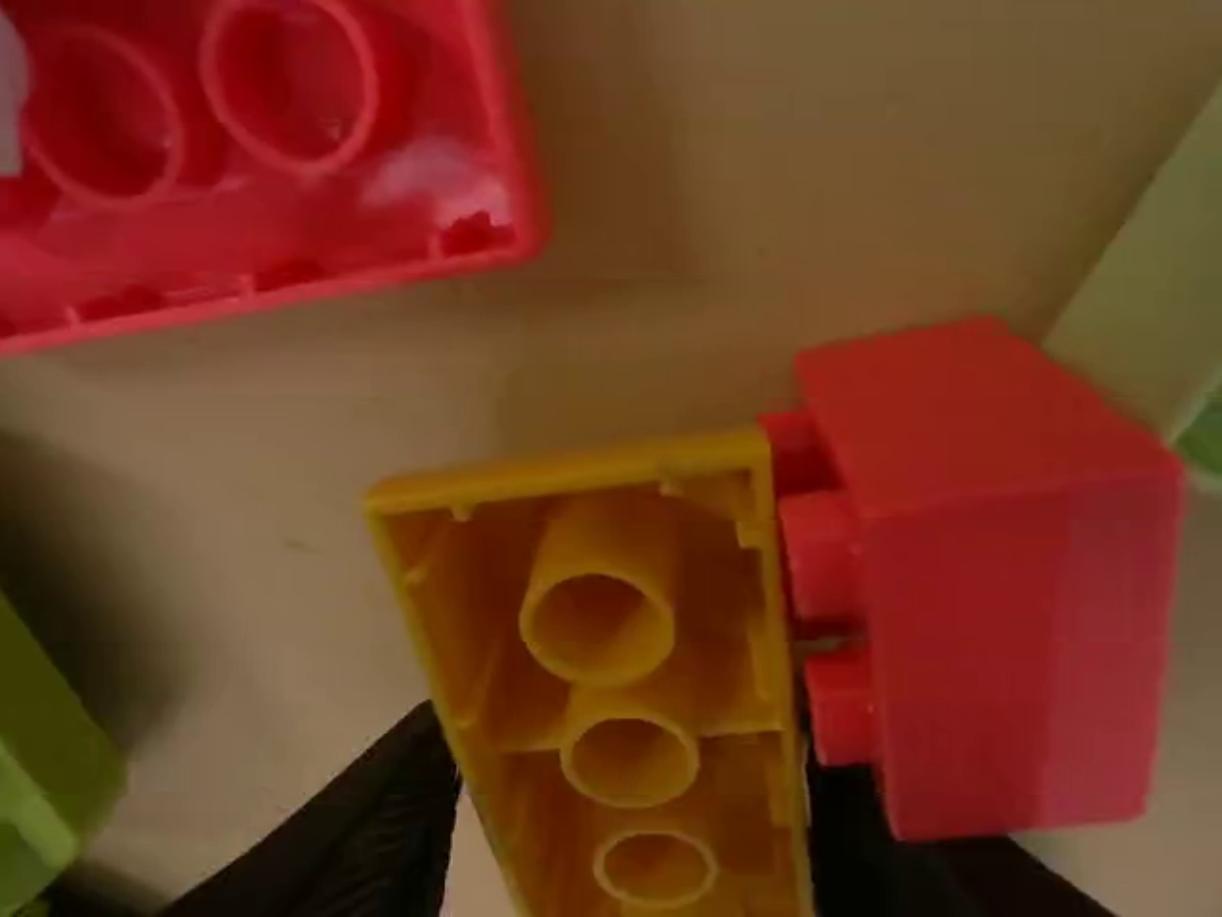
### The orange-yellow block at (592, 597) — depth in centimeters? Format: JSON
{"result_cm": 6.9}

### Give me the depth of the red block at (990, 539). I need it in centimeters. Format: JSON
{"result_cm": 4.7}

### how long is the red block at (990, 539)
I need it in centimeters. Format: JSON
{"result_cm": 4.3}

